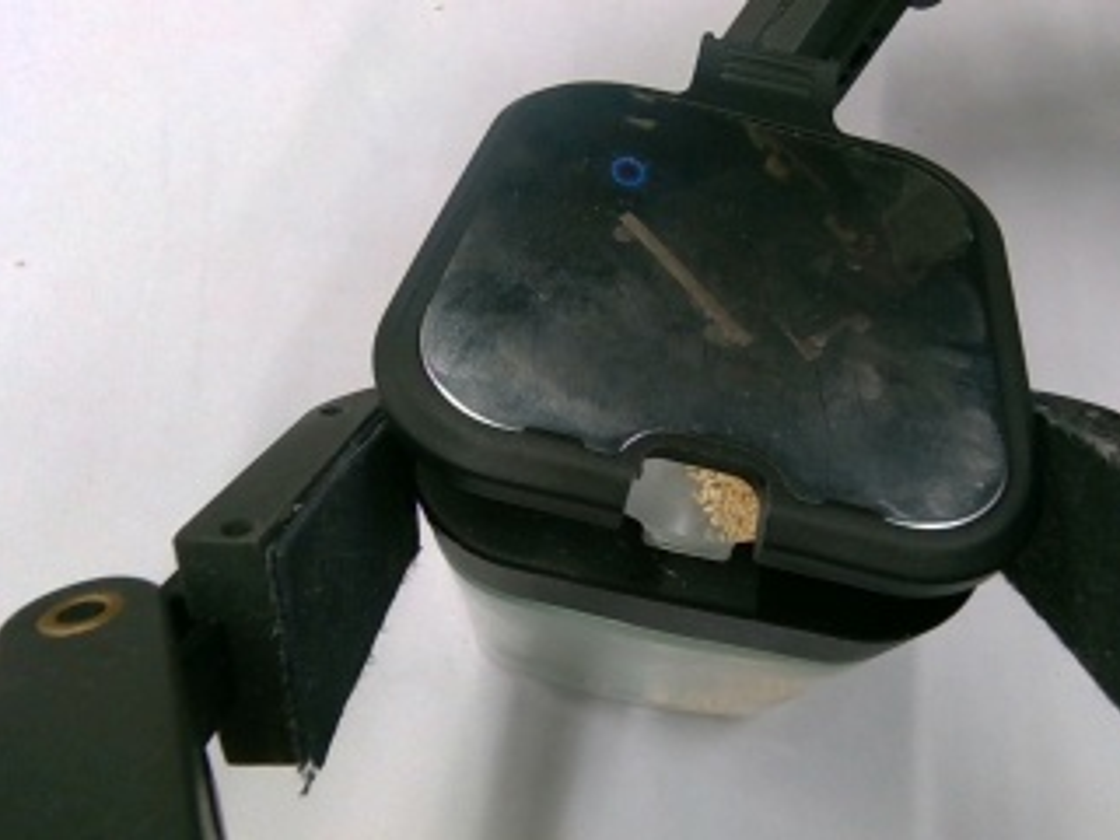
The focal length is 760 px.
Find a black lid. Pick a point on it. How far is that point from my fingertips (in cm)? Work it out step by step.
Where the fingertips would meet: pixel (694, 433), depth ≈ 11.2 cm
Black lid: pixel (705, 292), depth ≈ 8.6 cm
Forward = object depth - fingertip depth = 8.6 - 11.2 = -2.6 cm
Right of the fingertips ≈ -0.1 cm
Down from the fingertips ≈ -1.6 cm
Distance = √(forward² + right² + down²) = √((-2.6)² + (-0.1)² + (-1.6)²) = 3.1 cm
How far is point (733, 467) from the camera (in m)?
0.076
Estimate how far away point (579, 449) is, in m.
0.076
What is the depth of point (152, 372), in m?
0.185
